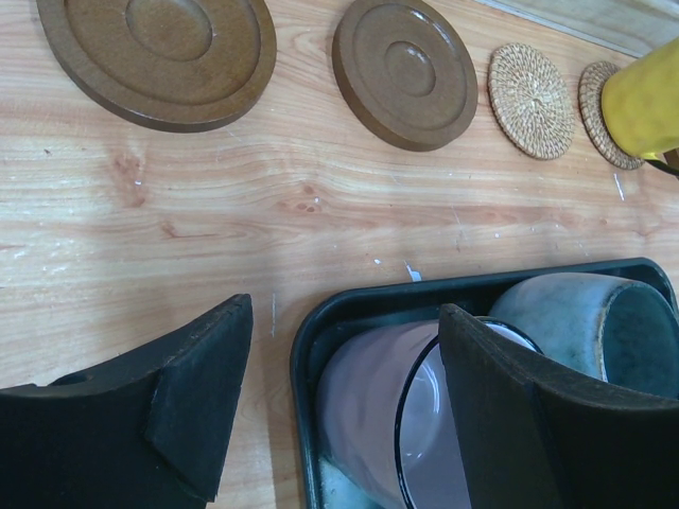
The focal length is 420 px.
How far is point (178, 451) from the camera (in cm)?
8.7
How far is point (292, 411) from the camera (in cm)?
21.2
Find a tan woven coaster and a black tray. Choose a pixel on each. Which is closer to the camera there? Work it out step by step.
Tan woven coaster: pixel (532, 105), depth ≈ 32.9 cm
Black tray: pixel (354, 312), depth ≈ 22.9 cm
Depths: 22.9 < 32.9
Closer to the camera: black tray
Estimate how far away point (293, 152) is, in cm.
23.5
